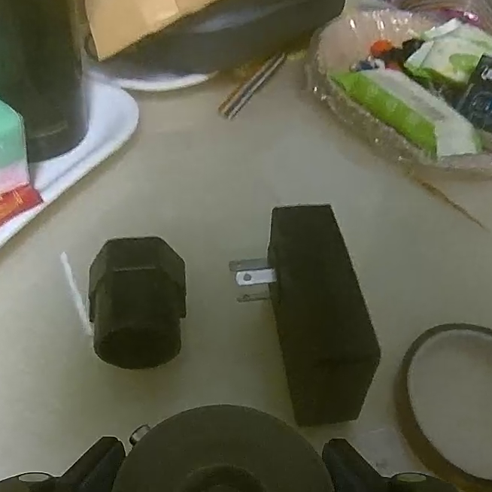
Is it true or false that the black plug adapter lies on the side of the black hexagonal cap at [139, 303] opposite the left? True
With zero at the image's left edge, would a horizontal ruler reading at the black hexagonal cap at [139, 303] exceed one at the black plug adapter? No
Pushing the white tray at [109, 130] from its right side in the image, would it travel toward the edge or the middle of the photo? The edge
